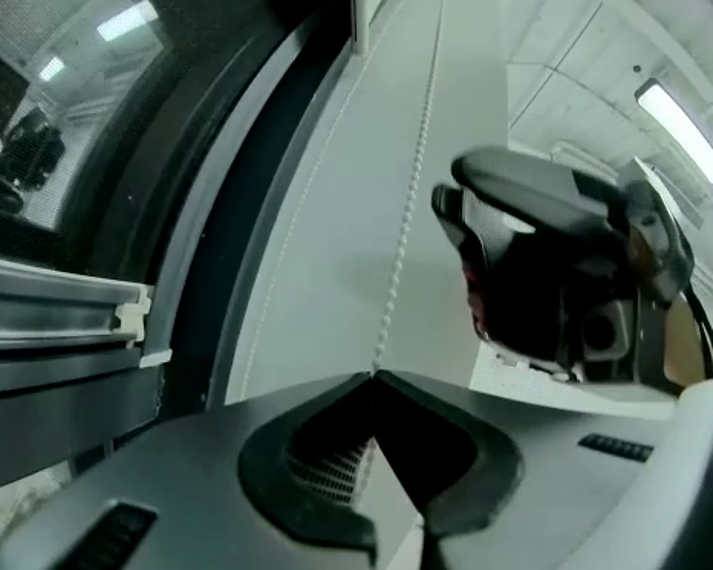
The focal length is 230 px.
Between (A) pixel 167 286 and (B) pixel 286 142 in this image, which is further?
(B) pixel 286 142

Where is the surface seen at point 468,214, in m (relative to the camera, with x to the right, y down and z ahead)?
(0.065, -0.040, 0.121)

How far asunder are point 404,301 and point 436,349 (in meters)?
0.055

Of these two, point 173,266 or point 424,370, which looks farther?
point 424,370

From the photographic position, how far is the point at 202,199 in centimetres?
16.2

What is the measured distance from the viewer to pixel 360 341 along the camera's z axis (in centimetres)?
22.0

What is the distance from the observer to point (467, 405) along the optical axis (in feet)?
0.236

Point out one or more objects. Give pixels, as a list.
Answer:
- bead chain [403,237]
- dark window frame rail [22,314]

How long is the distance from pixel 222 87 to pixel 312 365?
0.268m

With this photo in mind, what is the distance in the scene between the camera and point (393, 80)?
0.777 feet

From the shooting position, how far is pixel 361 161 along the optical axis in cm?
23.0

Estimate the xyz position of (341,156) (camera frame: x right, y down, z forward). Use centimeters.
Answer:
(-1.8, -14.1, 23.1)

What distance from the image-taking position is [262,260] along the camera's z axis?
22.3cm

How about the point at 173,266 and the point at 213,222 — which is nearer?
the point at 173,266

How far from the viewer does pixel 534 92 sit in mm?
1098

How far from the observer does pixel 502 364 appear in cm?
177.1

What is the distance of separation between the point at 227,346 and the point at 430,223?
0.228 metres
